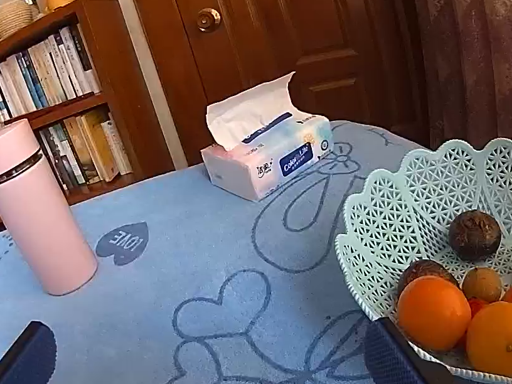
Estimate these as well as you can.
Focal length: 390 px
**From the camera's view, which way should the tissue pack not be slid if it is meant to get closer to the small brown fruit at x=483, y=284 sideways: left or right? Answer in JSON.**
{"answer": "left"}

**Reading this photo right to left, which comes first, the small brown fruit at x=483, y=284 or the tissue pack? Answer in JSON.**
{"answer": "the small brown fruit"}

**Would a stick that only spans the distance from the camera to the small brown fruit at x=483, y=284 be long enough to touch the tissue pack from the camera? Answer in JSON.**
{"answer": "no"}

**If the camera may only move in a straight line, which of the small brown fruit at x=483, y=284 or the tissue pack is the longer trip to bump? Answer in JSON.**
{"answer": "the tissue pack"}

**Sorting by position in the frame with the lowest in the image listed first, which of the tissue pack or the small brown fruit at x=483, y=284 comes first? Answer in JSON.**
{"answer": "the small brown fruit"}

